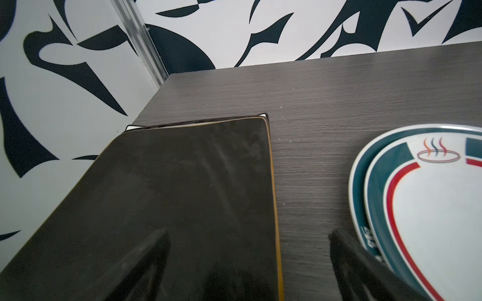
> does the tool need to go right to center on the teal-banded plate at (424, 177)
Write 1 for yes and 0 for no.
1
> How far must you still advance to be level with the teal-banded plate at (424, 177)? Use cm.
around 6.7 centimetres
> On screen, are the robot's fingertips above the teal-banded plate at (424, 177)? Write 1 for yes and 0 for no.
0
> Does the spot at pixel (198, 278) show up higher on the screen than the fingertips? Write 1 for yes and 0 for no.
0
